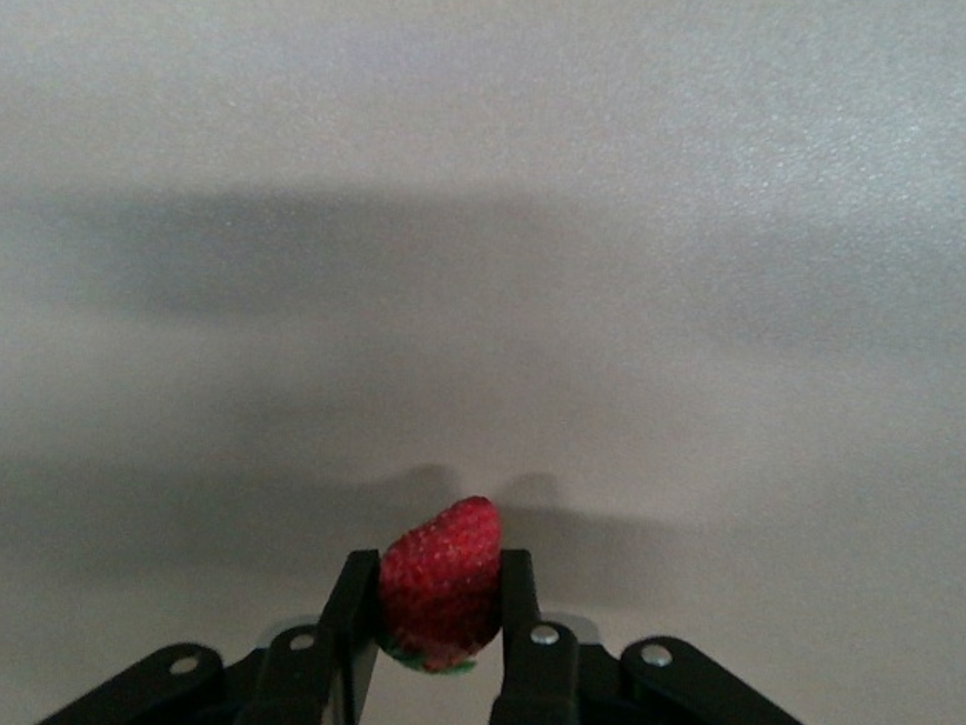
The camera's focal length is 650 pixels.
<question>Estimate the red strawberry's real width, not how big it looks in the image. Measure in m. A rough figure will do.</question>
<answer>approx. 0.03 m</answer>
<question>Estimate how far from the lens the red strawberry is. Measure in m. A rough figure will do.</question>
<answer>approx. 0.14 m</answer>
